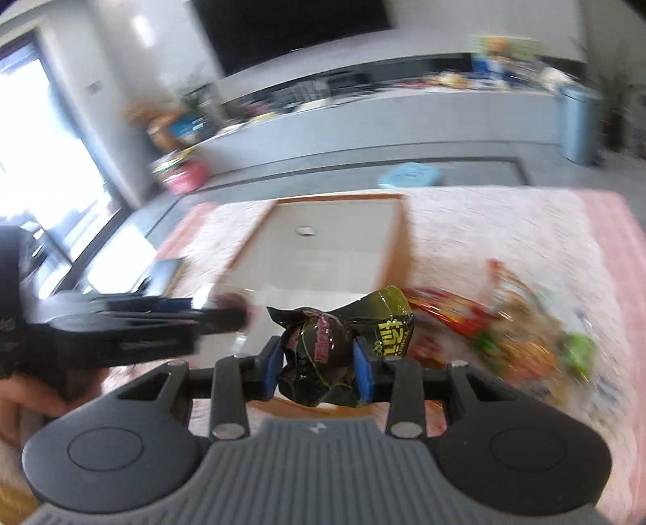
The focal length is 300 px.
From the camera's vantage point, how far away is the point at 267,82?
178.0 centimetres

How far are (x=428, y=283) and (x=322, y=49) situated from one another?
1777 mm

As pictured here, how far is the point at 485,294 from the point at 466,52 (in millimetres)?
1694

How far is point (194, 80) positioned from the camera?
6.006ft

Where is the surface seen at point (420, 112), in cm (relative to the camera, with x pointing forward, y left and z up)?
(144.0, -56.3, 88.4)

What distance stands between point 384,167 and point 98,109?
8.197 ft

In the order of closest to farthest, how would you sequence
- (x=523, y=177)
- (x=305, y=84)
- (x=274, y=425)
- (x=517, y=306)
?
(x=274, y=425) < (x=517, y=306) < (x=523, y=177) < (x=305, y=84)

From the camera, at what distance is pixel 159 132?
1999mm

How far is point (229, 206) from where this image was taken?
811 millimetres

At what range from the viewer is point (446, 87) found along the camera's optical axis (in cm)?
135.1

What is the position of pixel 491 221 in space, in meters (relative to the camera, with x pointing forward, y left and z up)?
(0.470, -0.308, 0.091)

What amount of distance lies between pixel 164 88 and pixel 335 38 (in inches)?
59.07

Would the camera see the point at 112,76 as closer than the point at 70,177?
Yes

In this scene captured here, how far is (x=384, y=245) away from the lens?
47.6 centimetres

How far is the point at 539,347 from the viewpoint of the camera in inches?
10.48

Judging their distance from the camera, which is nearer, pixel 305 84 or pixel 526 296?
pixel 526 296

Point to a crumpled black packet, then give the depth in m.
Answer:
[323,351], 0.132 m

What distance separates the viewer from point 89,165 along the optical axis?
7.176 ft
